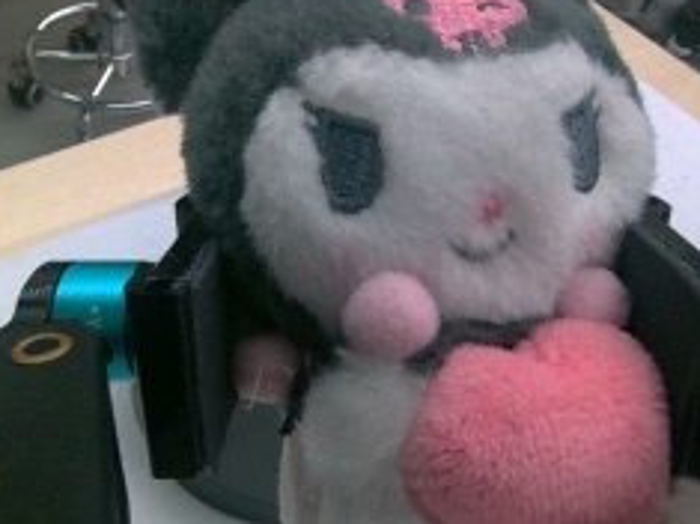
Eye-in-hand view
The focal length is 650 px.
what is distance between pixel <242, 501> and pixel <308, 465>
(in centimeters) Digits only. 19.8
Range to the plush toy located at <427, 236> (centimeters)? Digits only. 7.6
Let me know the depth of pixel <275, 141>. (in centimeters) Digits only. 7.6
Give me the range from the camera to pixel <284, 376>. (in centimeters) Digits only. 8.6
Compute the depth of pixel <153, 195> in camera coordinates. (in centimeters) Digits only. 38.2
